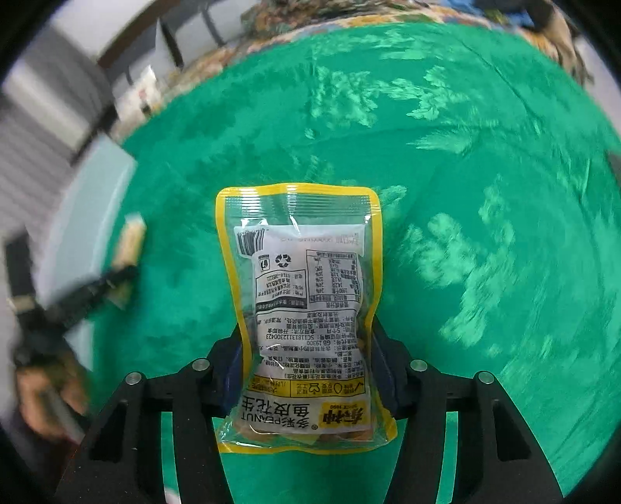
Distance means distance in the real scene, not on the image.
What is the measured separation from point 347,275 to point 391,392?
0.165 feet

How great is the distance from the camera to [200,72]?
696mm

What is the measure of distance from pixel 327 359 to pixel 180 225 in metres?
0.203

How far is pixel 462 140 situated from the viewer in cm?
14.5

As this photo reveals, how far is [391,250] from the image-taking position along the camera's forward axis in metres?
0.139

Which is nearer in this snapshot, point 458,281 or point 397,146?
point 458,281

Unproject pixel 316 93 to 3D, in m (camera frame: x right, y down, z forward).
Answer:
(0.010, -0.181, 0.223)

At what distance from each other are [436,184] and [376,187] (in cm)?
4.3

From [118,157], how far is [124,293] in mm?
318

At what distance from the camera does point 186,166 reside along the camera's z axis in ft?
0.844

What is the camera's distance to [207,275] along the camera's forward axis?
0.181 m

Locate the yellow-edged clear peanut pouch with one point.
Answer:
(305, 317)

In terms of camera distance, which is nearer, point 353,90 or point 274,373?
point 274,373

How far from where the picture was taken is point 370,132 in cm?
17.6

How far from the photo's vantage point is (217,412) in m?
0.061

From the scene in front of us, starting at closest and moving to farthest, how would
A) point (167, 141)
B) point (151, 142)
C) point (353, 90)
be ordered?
point (353, 90), point (167, 141), point (151, 142)

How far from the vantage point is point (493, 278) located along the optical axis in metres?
0.110

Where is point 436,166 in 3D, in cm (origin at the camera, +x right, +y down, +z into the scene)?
(9.2, -6.4, 14.6)
